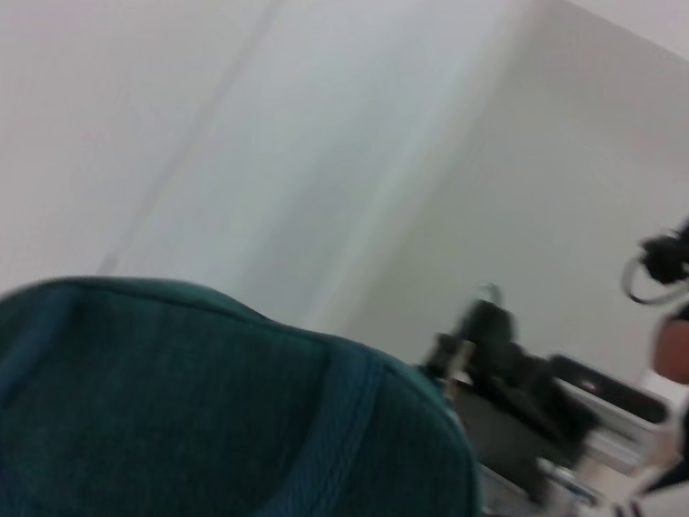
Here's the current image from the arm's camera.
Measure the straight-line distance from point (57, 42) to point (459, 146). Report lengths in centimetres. 124.9 cm.
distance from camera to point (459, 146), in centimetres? 163.0 cm.
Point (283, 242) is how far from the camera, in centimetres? 104.3 cm.
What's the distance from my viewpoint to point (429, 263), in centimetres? 163.7 cm.
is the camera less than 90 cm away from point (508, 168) No.
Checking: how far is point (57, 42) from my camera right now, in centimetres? 48.2 cm.
